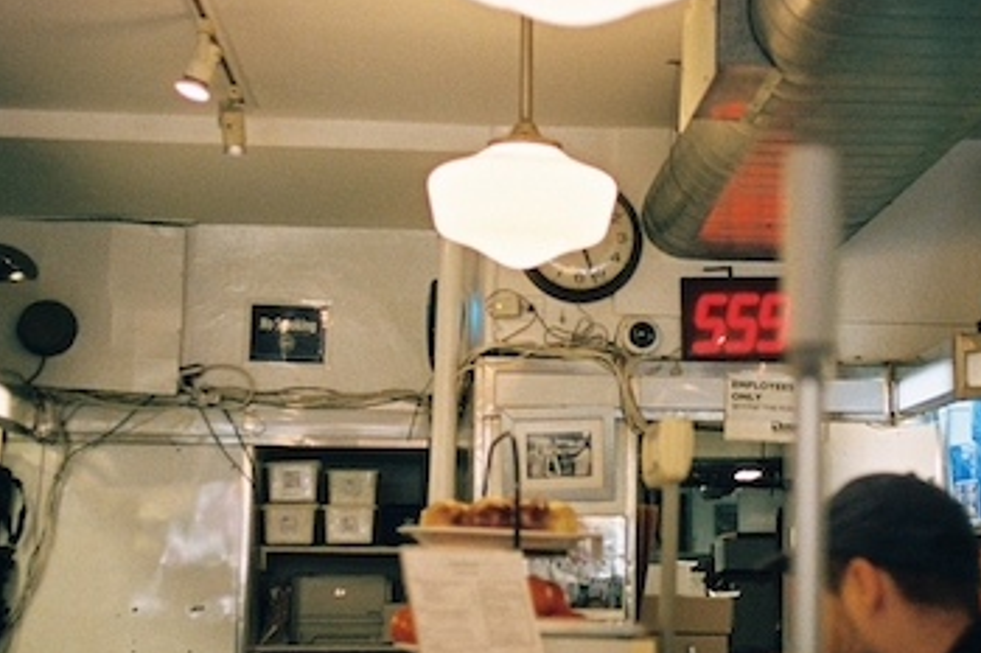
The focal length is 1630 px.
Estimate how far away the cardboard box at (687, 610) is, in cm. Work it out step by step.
Edges: (640, 615), (734, 615)
Real span ≈ 26.4 cm
Apparent span = 734 - 640 = 94 px
Distance from the camera = focal length * real span / apparent span = 1630 * 26.4 / 94 = 457.8 cm
